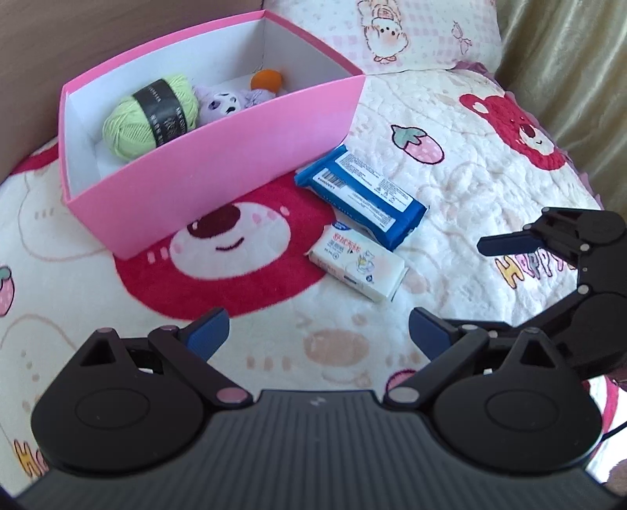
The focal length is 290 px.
[request] In a coordinate system for this image where y increases upward, would the green yarn ball get a lower y value than the blue wipes pack located at (360, 195)?
[reply] no
[request] When the green yarn ball is dragged toward the photo's centre, which side of it leads, right or left?
[reply] right
[request] Along the image's horizontal, which way should someone push the purple plush toy to move it toward the blue wipes pack located at (360, 195), right or left?
[reply] right
[request] Suppose the green yarn ball gets bumped rightward in the photo. Does that move it toward the centre?
[reply] yes
[request] Were the photo printed and hung upside down on a wall, which of the green yarn ball or the small white tissue pack located at (358, 262) would be seen nearer the floor?
[reply] the green yarn ball
